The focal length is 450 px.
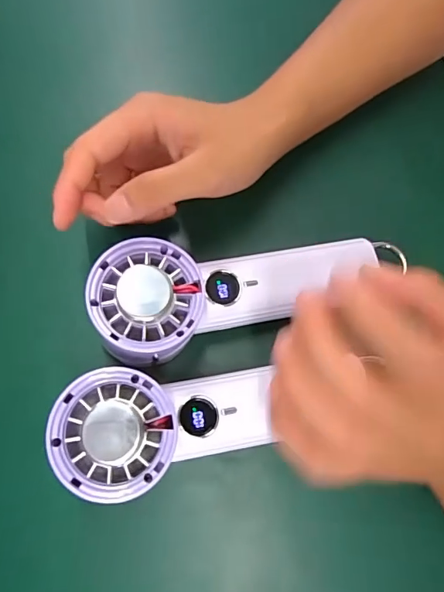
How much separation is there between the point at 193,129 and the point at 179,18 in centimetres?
29.0

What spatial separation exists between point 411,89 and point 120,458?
1.046 feet

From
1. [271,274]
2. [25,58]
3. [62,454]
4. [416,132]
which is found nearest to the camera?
[62,454]

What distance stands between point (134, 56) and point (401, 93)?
0.295m

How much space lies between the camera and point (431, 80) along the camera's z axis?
0.336 m

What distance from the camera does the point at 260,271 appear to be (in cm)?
27.3

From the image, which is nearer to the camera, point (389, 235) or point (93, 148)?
point (93, 148)

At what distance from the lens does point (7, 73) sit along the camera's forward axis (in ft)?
1.479

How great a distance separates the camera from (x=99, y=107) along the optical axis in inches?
20.46

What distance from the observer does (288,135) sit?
0.933ft

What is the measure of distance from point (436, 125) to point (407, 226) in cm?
7.5

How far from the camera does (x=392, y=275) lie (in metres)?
0.219

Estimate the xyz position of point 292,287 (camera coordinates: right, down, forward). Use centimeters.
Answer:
(4.0, -0.6, 27.4)

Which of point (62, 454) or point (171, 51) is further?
point (171, 51)

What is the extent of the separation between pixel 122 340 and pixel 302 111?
0.180m

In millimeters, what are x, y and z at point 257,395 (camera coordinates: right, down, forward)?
(18, 55, 258)

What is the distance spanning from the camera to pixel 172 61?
0.496 m

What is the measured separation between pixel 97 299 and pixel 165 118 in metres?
0.106

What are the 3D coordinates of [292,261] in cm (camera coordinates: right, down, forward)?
(4.1, -2.2, 27.9)

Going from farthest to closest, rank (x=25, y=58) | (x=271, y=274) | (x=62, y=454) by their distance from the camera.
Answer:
(x=25, y=58)
(x=271, y=274)
(x=62, y=454)

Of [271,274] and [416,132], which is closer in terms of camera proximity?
[271,274]

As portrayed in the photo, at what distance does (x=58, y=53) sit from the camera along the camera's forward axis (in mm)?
458

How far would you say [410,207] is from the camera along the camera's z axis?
34.5cm
